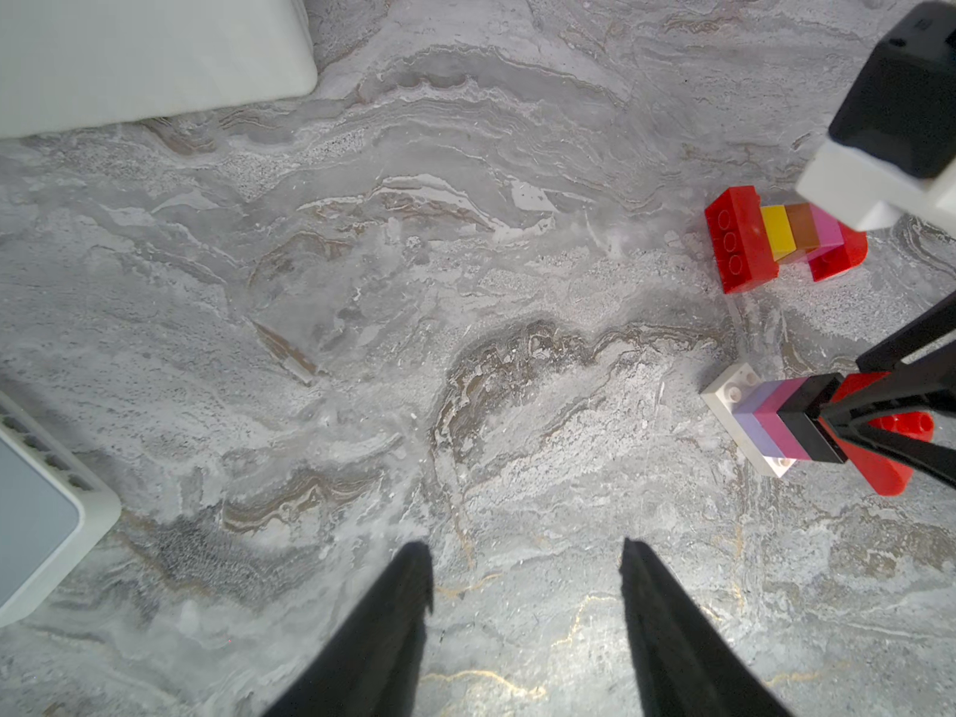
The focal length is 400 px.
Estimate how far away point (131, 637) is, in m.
0.210
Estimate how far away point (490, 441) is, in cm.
25.2
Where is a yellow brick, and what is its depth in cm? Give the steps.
Pixel: (778, 227)
Edge pixels: (772, 206), (785, 255)
Size in the image = sqrt((785 - 772)^2 + (255 - 206)^2) = 51 px
Physical size ≈ 3.3 cm
Distance = focal length * physical size / size in the image = 400 * 3.3 / 51 = 25.9 cm
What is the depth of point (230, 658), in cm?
21.4
